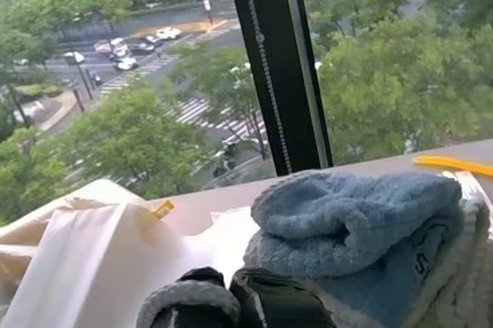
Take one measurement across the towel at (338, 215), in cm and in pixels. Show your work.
Real span ~ 10.0 cm
Edges: (283, 181), (430, 272)
Apparent span = sqrt((430 - 283)**2 + (272 - 181)**2) = 173 px
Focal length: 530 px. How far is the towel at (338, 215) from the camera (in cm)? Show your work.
Depth = focal length * real span / apparent span = 530 * 10.0 / 173 = 30.6 cm
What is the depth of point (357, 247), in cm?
28.6
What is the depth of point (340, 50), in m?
0.72
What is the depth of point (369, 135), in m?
0.78
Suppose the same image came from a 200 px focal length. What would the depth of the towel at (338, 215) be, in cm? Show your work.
Depth = focal length * real span / apparent span = 200 * 10.0 / 173 = 11.6 cm
